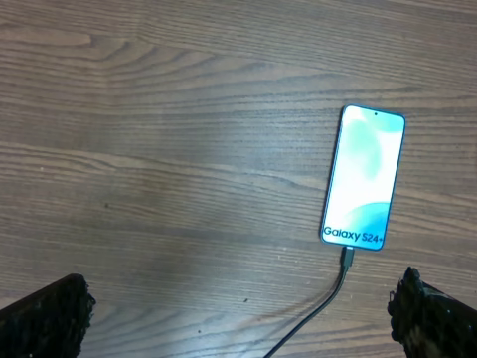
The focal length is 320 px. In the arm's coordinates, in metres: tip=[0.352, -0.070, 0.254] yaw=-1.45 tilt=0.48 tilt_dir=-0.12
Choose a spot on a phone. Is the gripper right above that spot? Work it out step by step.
Phone: pixel (371, 127)
Going straight down, the gripper lands at: (216, 211)
Gap right in the picture ≈ 0.171 m
Gap up in the picture ≈ 0.095 m
Picture right, in the arm's axes = (cos(yaw), sin(yaw)) = (cos(-1.45), sin(-1.45)) = (0.121, -0.993)
Picture up, in the arm's axes = (-sin(yaw), cos(yaw)) = (0.993, 0.121)
Move = gap right * picture right + gap up * picture up = 0.171 * (0.121, -0.993) + 0.095 * (0.993, 0.121) = (0.115, -0.158) m
Goal = tip + move = (0.352, -0.070) + (0.115, -0.158) = (0.467, -0.228) m
Distance to move = sqrt(0.115^2 + (-0.158)^2) = 0.195 m
Lined up (within 0.02 m)? 0.195 >= 0.02, so no
